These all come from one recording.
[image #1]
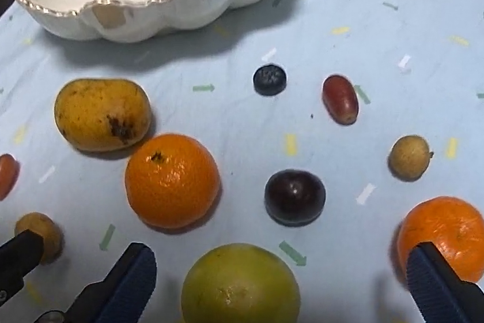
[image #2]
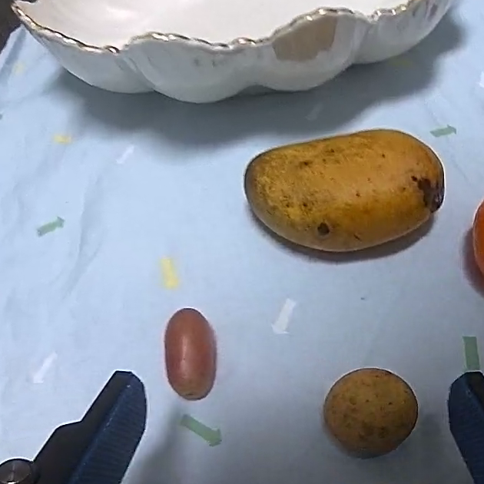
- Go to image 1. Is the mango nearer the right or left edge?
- Left
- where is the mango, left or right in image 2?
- Right
